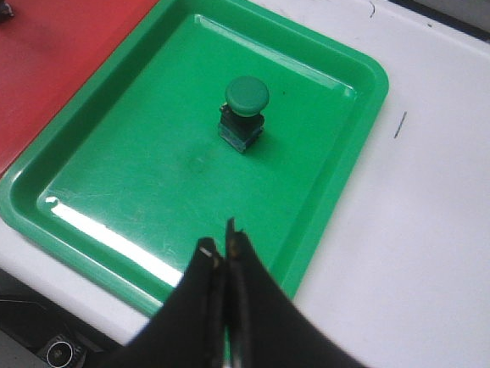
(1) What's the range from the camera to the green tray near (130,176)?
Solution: The green tray near (130,176) lies at roughly 393 millimeters from the camera.
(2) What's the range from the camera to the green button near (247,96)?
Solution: The green button near (247,96) lies at roughly 354 millimeters from the camera.
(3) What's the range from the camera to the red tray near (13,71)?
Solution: The red tray near (13,71) lies at roughly 433 millimeters from the camera.
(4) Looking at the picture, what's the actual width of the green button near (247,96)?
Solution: The physical width of the green button near (247,96) comes out to 37 millimeters.
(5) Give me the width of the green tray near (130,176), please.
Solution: The true width of the green tray near (130,176) is 258 millimeters.
